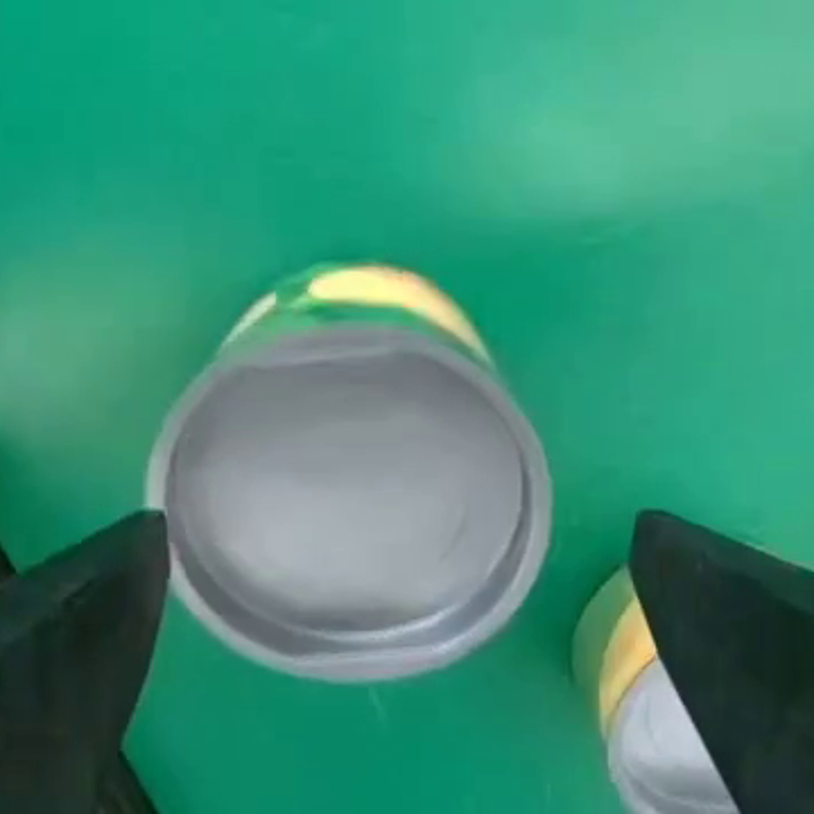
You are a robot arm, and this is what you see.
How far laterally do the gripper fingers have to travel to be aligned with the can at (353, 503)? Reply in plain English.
For the can at (353, 503): 0.7 cm left.

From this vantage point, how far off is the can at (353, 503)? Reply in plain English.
The can at (353, 503) sits about 12.5 cm away.

